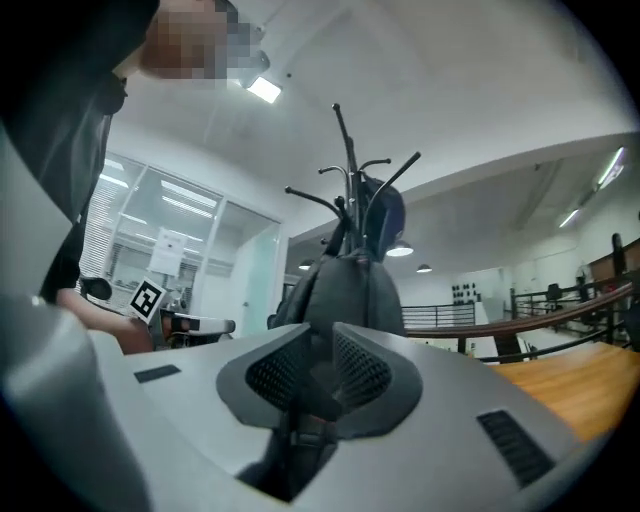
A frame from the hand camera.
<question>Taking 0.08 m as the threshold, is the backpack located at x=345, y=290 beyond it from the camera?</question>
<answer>yes</answer>
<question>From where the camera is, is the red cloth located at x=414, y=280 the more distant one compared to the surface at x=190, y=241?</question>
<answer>not in this picture</answer>
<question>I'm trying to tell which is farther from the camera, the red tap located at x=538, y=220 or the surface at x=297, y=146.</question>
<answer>no red tap in this image</answer>
